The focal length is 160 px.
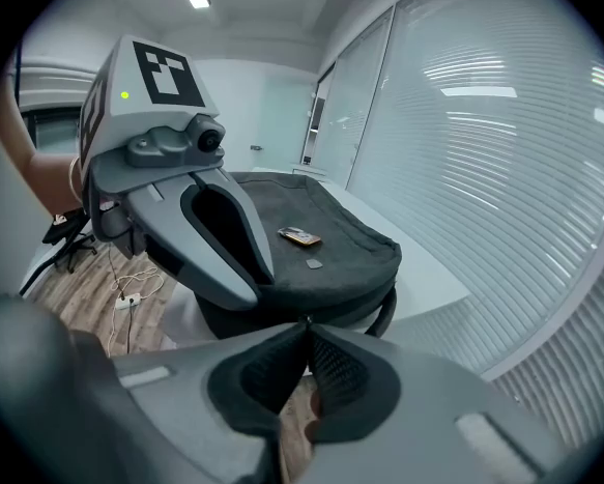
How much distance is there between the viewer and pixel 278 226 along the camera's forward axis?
291mm

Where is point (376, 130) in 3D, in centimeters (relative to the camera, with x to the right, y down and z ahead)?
(41.3, -63.8, 72.3)

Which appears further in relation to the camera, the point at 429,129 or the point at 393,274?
the point at 429,129

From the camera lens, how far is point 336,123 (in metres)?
1.261

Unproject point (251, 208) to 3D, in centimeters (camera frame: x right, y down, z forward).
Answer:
(-4.5, -3.0, 13.5)

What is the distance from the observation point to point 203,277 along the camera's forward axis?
78 mm

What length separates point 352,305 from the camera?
0.433 feet

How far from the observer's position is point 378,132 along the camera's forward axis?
0.706m

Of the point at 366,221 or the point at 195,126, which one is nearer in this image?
the point at 195,126

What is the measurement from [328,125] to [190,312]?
74.23 inches

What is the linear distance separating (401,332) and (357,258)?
0.144m

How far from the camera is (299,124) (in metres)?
2.434

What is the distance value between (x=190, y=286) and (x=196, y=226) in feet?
0.120

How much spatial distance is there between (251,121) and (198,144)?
121.68 inches

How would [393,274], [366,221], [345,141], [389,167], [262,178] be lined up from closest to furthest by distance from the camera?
1. [393,274]
2. [262,178]
3. [366,221]
4. [389,167]
5. [345,141]

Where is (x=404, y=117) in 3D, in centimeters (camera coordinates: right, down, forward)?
(46.3, -57.9, 52.6)

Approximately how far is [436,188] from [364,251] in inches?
17.28

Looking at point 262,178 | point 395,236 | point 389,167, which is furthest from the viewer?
point 389,167

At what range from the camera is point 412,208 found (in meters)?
0.518

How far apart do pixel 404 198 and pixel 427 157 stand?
187 mm

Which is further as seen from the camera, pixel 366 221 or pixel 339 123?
pixel 339 123

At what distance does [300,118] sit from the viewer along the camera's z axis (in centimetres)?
237.5

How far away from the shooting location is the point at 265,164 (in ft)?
8.887
